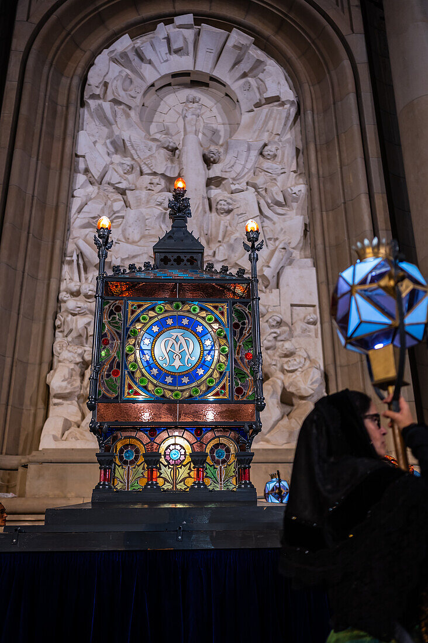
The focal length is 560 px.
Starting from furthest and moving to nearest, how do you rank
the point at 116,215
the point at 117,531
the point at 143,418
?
the point at 116,215, the point at 143,418, the point at 117,531

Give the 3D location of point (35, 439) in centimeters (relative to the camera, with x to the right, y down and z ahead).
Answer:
(-213, 141, 666)

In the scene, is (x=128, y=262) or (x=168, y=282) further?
(x=128, y=262)

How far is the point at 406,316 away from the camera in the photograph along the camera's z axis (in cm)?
205

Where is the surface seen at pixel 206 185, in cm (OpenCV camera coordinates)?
(-11, -198, 811)

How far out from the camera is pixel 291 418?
6762 millimetres

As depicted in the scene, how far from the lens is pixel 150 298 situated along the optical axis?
4.62m

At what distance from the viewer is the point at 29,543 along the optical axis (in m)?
3.18

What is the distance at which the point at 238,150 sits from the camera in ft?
27.3

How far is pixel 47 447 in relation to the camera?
6312mm

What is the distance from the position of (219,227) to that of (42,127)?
292 centimetres

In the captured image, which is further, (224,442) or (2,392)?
(2,392)

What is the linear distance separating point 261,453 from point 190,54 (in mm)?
6272

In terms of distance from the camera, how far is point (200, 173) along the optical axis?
8.00 metres

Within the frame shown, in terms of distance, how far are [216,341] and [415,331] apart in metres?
2.58

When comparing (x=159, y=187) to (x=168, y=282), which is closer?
(x=168, y=282)

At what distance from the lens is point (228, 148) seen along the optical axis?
834cm

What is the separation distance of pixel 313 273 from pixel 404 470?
604 cm

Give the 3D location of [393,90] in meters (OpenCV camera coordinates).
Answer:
(2.83, -3.65, 8.81)

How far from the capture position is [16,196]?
732cm

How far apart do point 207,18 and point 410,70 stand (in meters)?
3.70

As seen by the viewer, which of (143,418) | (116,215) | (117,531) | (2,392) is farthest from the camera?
(116,215)

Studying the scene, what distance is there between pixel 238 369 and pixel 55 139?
17.7 feet
